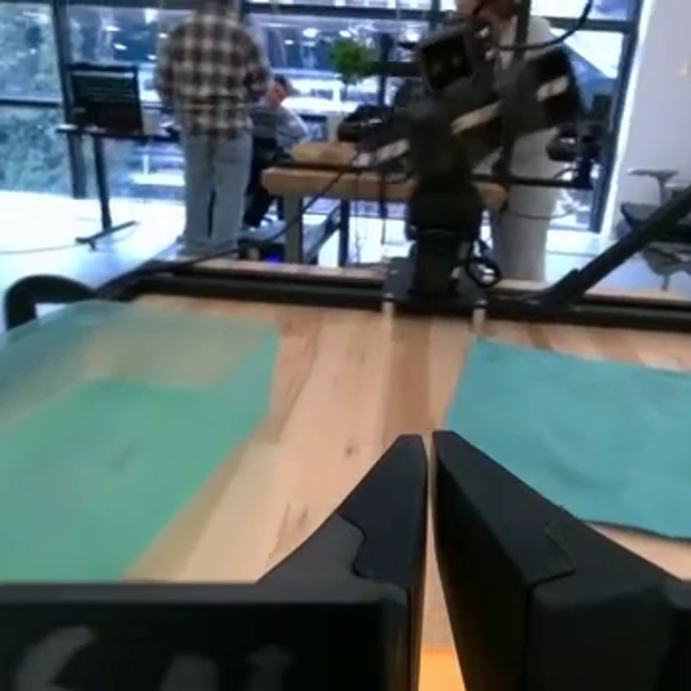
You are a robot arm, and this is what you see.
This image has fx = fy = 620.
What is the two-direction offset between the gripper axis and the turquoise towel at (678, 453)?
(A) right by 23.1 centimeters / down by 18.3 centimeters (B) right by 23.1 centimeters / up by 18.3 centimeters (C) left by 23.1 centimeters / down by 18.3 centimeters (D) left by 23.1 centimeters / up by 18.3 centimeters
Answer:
A
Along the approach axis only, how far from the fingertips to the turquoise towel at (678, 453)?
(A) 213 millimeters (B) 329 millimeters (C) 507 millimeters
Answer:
B
